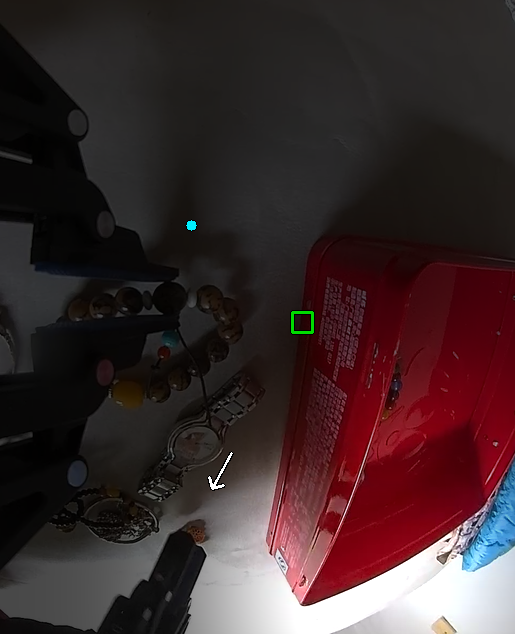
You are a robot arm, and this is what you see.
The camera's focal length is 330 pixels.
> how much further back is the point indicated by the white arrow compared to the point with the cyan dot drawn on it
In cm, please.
Approx. 5.1 centimeters.
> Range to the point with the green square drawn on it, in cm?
Approx. 16.5 centimeters.
